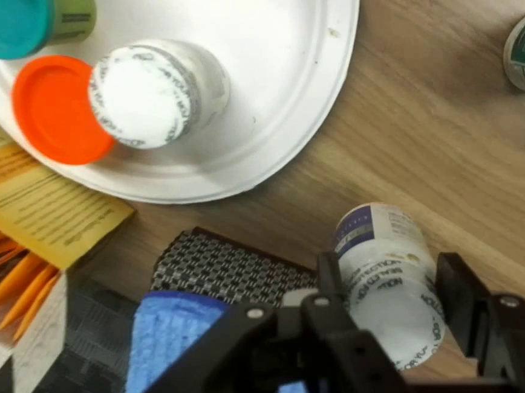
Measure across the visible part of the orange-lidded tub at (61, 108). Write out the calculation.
Actual size ~ 5.0 cm
Edges: (41, 57), (75, 164)
Size in the image = sqrt((75 - 41)**2 + (164 - 57)**2) = 112 px
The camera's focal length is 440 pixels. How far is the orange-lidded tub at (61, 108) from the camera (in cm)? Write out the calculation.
Depth = focal length * actual size / size in the image = 440 * 5.0 / 112 = 19.6 cm
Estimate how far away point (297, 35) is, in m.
0.235
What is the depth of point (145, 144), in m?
0.180
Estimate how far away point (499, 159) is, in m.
0.256
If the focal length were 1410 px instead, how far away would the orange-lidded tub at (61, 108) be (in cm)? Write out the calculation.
Depth = focal length * actual size / size in the image = 1410 * 5.0 / 112 = 62.9 cm
